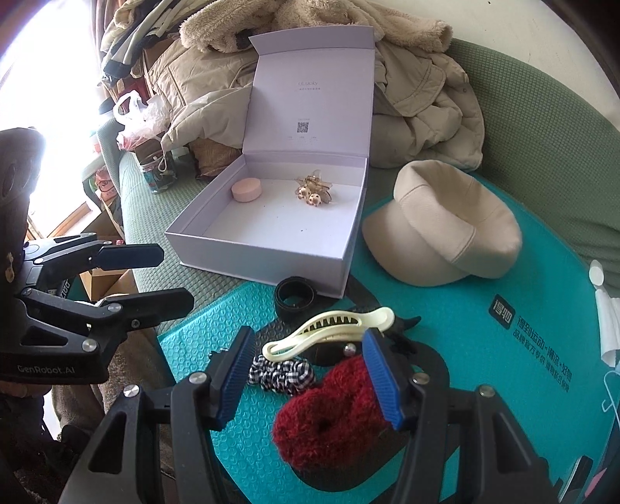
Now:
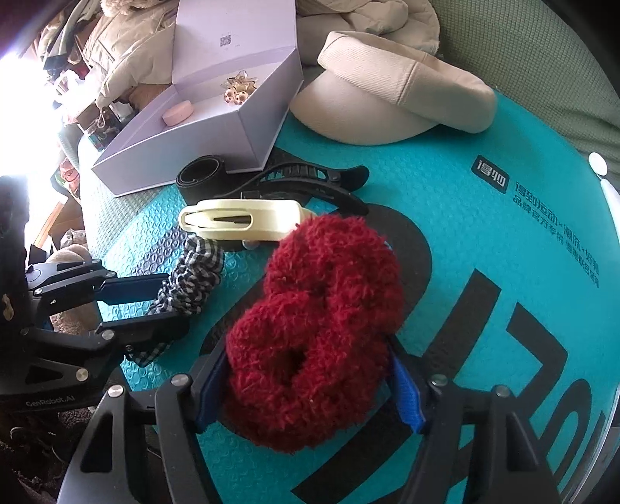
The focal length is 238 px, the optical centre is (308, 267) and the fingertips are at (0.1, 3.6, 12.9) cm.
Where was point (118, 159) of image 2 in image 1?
[199, 242]
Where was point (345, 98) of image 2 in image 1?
[412, 247]
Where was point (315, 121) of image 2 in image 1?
[384, 259]
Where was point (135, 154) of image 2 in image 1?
[220, 246]
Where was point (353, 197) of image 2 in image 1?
[404, 336]
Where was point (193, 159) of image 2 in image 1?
[284, 273]
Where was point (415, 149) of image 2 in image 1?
[452, 292]
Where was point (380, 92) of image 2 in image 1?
[441, 252]
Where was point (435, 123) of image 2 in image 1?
[470, 274]
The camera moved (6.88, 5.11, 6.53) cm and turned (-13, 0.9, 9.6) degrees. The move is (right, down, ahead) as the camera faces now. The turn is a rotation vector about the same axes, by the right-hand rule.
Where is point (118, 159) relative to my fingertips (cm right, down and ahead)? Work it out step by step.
In image 1: (199, 242)
Lens distortion: too large to triangulate
Depth: about 17.0 cm
Right of the camera: about -19.8 cm
Down from the camera: about -11.3 cm
Offset = (right, down, depth) - fingertips = (-19.8, -11.3, 17.0) - (0.1, 3.6, 12.9) = (-19.9, -14.9, 4.1) cm
If I closed now, would that point be between the fingertips? no
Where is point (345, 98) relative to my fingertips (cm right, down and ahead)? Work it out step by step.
In image 1: (412, 247)
Lens distortion: too large to triangulate
Depth: about 16.7 cm
Right of the camera: about 3.3 cm
Down from the camera: about -14.7 cm
Offset = (right, down, depth) - fingertips = (3.3, -14.7, 16.7) - (0.1, 3.6, 12.9) = (3.2, -18.3, 3.8) cm
If I closed now, would that point be between the fingertips? no
